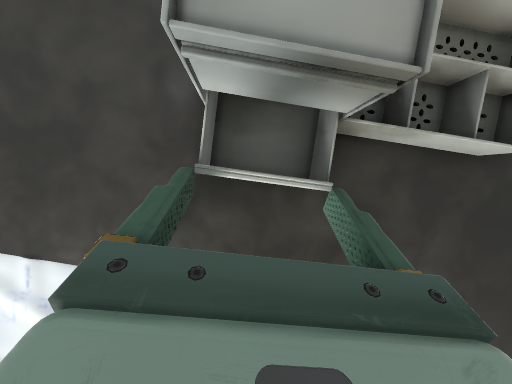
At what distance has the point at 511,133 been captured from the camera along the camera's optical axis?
7.46 inches

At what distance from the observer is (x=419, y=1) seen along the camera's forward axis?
0.285 ft

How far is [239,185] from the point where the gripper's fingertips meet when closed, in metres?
0.046

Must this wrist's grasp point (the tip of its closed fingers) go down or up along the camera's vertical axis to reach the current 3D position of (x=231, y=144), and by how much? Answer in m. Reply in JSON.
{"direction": "up", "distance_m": 0.040}

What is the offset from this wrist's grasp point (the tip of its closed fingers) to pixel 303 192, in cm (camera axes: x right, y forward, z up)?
(4.0, 4.6, -0.2)

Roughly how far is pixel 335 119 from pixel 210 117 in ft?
0.301

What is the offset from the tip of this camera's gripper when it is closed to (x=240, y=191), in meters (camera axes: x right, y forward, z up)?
(-0.019, 0.042, -0.001)

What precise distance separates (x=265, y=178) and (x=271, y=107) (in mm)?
77

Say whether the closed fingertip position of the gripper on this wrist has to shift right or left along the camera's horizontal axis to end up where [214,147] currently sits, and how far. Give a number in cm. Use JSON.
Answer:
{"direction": "left", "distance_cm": 4.1}

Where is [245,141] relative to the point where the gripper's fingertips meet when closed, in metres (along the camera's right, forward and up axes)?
(-0.014, 0.033, 0.043)

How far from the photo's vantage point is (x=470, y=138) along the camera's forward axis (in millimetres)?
163

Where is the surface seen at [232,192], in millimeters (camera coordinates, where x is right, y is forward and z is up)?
(-22, 194, 0)

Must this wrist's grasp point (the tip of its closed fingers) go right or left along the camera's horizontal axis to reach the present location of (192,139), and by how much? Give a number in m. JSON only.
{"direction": "left", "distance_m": 0.061}

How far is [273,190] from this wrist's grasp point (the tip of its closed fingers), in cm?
4.6

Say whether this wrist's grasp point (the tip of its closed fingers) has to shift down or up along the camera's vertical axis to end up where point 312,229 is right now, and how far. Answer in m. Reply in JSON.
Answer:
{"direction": "down", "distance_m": 0.038}

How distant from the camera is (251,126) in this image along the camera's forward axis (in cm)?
18.5

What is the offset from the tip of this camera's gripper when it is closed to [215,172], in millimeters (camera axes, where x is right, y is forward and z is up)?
(-32, -12, 12)

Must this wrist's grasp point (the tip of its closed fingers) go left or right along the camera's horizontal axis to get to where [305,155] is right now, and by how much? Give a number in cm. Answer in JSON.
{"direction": "right", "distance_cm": 4.0}

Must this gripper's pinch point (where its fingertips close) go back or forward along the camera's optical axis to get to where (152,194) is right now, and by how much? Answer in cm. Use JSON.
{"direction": "back", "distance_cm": 4.5}

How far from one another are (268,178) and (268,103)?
80mm
